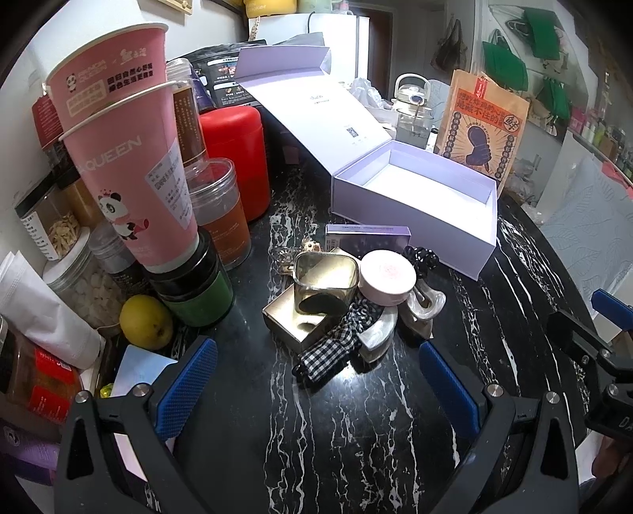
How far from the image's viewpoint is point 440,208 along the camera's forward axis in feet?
1.156

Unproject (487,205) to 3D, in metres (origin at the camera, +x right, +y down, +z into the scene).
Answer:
(0.308, -0.112, 0.347)

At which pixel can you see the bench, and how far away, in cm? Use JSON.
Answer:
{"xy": [356, 427], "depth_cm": 16.7}

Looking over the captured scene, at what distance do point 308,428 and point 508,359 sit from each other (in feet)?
0.723

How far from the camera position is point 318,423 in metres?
0.170

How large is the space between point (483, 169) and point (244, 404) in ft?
1.703

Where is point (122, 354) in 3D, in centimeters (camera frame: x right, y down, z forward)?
(-21.3, 9.5, 19.2)

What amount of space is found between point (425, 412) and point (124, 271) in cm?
30.2

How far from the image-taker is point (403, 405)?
176 mm

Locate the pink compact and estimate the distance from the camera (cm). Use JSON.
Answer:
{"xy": [389, 277], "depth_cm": 18.4}

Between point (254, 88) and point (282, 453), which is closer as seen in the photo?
point (282, 453)

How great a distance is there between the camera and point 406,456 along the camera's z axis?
145mm

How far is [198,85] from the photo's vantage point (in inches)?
10.10

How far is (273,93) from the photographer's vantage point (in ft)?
1.027

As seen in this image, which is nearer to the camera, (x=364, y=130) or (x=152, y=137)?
(x=152, y=137)

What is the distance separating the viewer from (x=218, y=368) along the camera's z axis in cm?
20.1

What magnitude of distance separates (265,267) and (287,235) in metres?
0.061

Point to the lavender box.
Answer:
[415,206]

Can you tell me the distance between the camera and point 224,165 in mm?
229

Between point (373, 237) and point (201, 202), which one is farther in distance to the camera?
point (373, 237)
